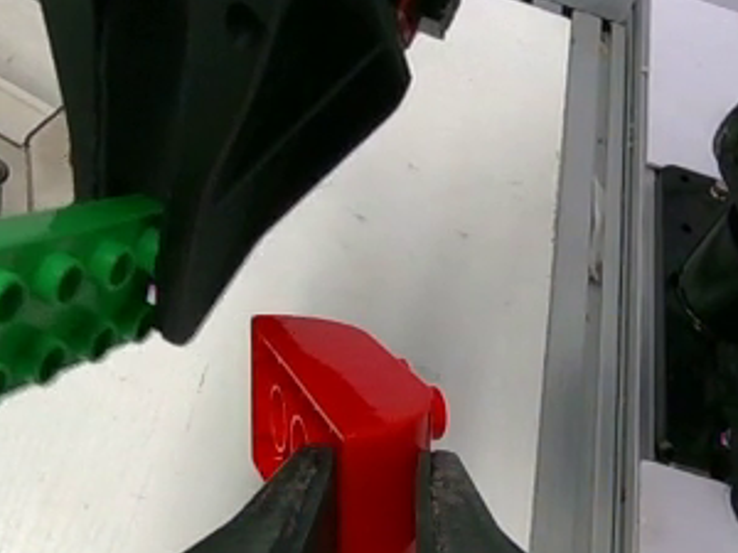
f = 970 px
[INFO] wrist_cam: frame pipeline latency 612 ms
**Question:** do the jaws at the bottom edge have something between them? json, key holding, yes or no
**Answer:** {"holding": "yes"}

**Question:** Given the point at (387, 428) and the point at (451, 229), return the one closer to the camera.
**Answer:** The point at (387, 428).

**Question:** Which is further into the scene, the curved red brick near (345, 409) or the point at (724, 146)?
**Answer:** The point at (724, 146).

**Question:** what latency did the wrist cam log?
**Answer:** 612 ms

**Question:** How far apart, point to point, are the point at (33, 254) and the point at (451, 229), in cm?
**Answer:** 36.2 cm.

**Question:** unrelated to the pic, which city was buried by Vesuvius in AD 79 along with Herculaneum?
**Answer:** Pompeii was buried by the eruption of Vesuvius in AD 79.

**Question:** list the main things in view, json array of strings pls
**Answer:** ["red curved toy brick", "green studded toy brick", "black angular mechanical part", "dark gripper fingers", "white surface", "grey metal rail", "black object at right edge"]

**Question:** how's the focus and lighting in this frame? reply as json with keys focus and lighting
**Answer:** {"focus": "slightly soft", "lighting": "bright enough to see clearly"}

